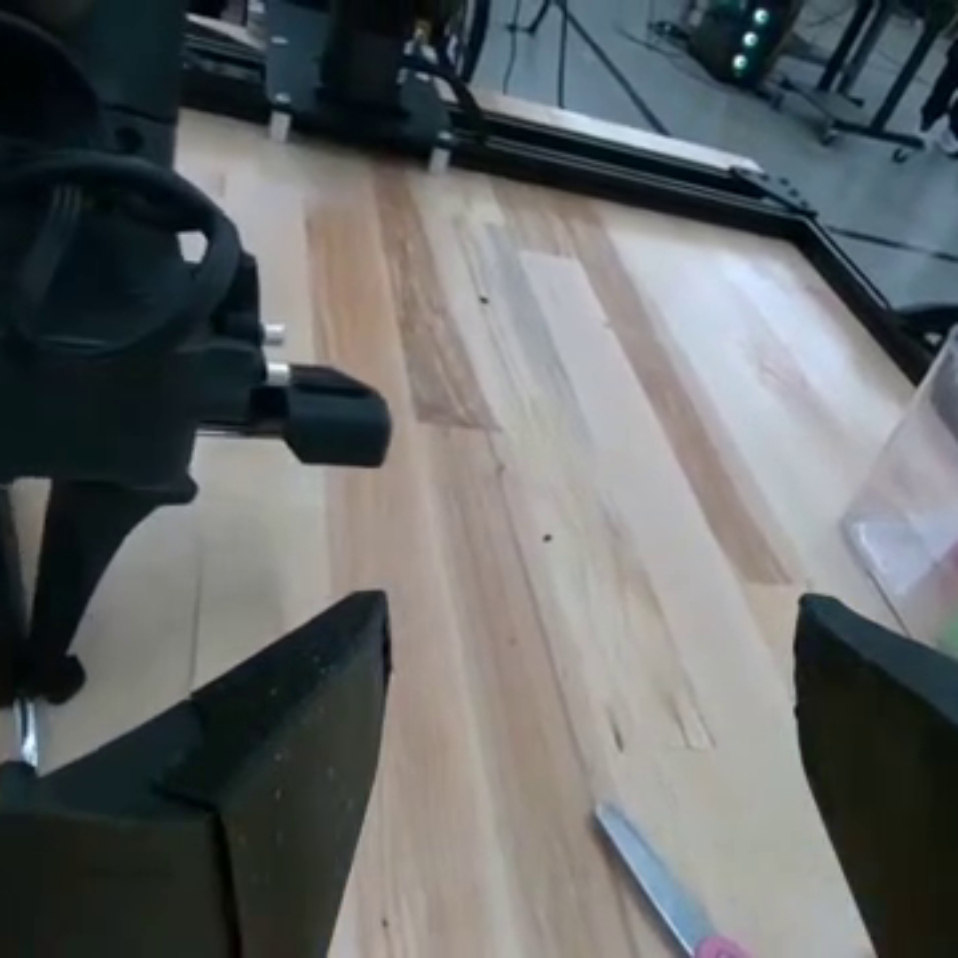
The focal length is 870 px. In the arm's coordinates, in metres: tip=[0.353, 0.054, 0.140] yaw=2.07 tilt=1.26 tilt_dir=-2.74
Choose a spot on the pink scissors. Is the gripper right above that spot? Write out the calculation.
Pink scissors: at (682, 916)
Where the gripper would land: below the image
Error right in the image ≈ 0.090 m
Error up in the image ≈ 0.041 m
Image right, in the arm's axes = (cos(yaw), sin(yaw)) = (cos(2.07), sin(2.07)) = (-0.479, 0.878)
Image up, in the arm's axes = (-sin(yaw), cos(yaw)) = (-0.878, -0.479)
Move = error right · image right + error up · image up = 0.090 · (-0.479, 0.878) + 0.041 · (-0.878, -0.479) = (-0.079, 0.059) m
New position = tip + move = (0.353, 0.054) + (-0.079, 0.059) = (0.274, 0.113) m
Distance to move = √((-0.079)² + 0.059²) = 0.099 m
Lined up (within 0.02 m)? 0.099 ≥ 0.02, so no
